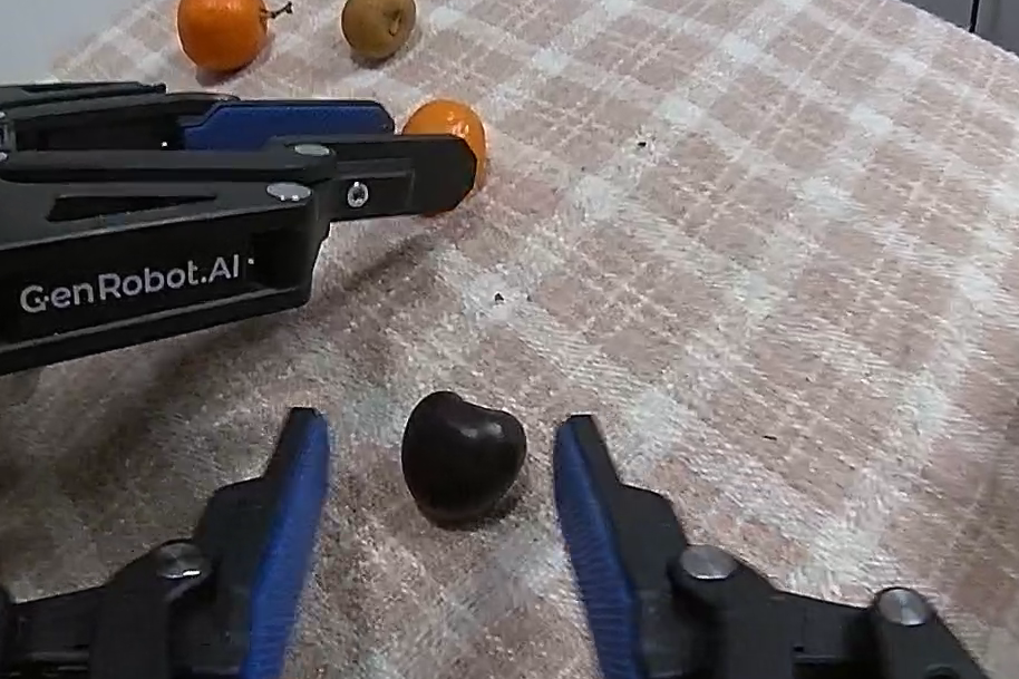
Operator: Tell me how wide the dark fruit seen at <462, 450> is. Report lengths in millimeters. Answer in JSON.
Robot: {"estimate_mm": 22}
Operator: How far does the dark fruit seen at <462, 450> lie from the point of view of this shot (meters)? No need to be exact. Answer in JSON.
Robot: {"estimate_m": 0.12}
